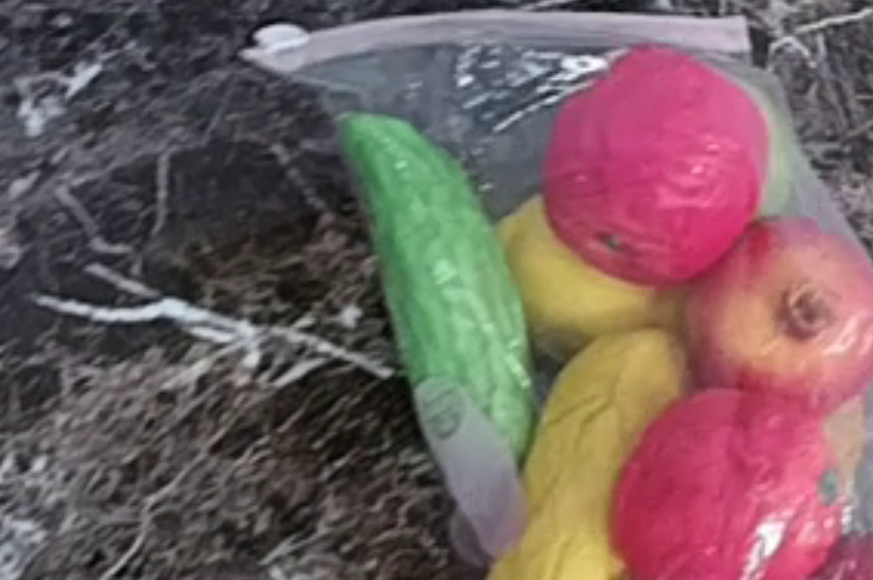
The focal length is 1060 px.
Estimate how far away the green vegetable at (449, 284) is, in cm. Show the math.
Real size: about 4.2 cm
Opposite edges: (385, 301), (508, 269)
Size in pixels = sqrt((508 - 385)^2 + (301 - 269)^2) = 127 px
Distance from the camera = focal length * real size / size in pixels = 1060 * 4.2 / 127 = 35.1 cm
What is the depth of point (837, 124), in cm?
51.8
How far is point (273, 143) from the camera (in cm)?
42.1
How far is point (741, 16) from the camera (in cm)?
54.5
